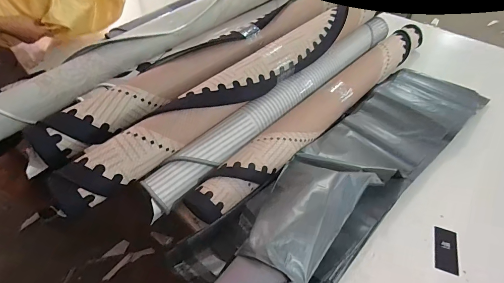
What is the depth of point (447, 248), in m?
0.568
